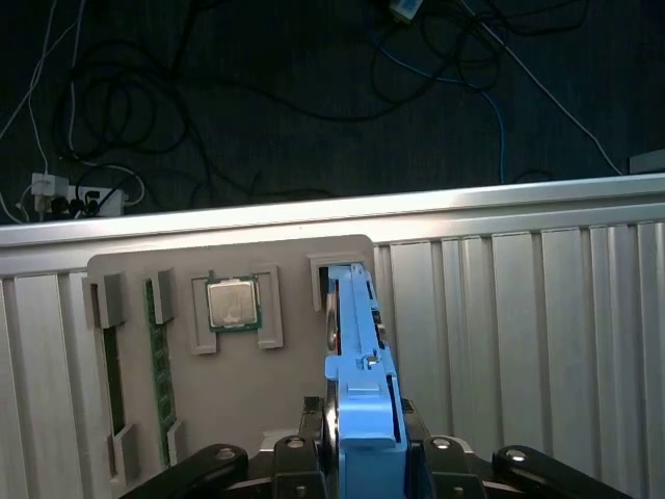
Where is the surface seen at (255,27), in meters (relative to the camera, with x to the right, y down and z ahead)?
(-0.211, -0.619, 1.112)

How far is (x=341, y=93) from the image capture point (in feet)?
3.721

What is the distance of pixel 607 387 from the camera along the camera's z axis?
0.326 metres

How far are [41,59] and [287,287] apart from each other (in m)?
1.236

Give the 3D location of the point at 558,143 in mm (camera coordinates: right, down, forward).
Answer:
(656, -320, 1180)

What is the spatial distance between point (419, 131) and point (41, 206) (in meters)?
1.032

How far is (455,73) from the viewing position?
1155mm

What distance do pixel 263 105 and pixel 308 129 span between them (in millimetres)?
138

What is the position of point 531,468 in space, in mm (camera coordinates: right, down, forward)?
(49, 53, 101)

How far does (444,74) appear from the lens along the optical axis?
115.3 cm

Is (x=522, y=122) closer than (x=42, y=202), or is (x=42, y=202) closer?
(x=42, y=202)

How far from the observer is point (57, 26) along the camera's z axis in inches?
43.14

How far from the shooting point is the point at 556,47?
3.834ft

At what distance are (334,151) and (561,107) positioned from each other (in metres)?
0.675

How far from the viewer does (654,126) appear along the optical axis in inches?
46.96

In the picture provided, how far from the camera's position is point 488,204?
316mm

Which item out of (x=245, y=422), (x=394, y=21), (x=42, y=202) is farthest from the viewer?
(x=394, y=21)

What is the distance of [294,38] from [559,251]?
3.387 feet

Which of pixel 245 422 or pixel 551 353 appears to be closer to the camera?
pixel 245 422

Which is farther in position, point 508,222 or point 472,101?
point 472,101

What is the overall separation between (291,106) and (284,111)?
25 mm

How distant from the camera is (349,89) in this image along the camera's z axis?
3.725ft

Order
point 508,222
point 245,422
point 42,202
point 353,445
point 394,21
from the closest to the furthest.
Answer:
point 353,445 → point 245,422 → point 508,222 → point 42,202 → point 394,21
